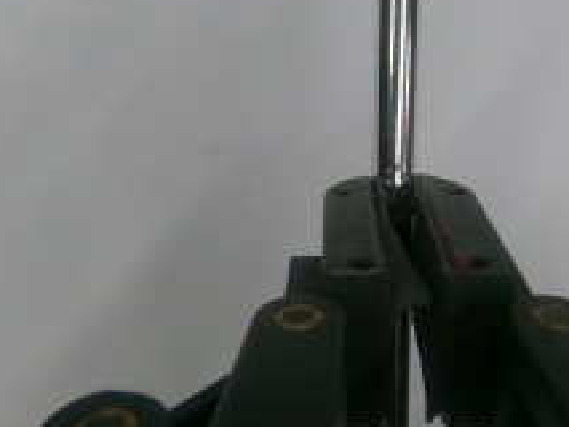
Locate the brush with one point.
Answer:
[394, 49]

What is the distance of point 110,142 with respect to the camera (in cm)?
18.2

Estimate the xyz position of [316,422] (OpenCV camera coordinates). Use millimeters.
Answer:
(3, 20, 55)

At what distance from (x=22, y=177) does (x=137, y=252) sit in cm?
4.2

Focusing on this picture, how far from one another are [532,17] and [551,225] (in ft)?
0.212

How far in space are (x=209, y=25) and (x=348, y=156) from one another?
0.194 ft

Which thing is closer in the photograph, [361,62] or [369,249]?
[369,249]

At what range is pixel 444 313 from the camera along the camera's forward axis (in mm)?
78

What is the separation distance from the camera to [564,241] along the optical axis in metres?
0.168

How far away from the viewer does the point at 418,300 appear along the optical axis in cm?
8.3

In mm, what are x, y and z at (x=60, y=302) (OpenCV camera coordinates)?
(-67, 27, 182)

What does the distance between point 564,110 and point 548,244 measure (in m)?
0.041

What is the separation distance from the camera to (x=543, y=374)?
60mm

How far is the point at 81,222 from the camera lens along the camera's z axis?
0.182 m

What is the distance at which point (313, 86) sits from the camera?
177mm

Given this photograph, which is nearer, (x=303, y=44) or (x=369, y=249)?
(x=369, y=249)

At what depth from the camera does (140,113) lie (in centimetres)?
18.2

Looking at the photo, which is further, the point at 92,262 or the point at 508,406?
the point at 92,262
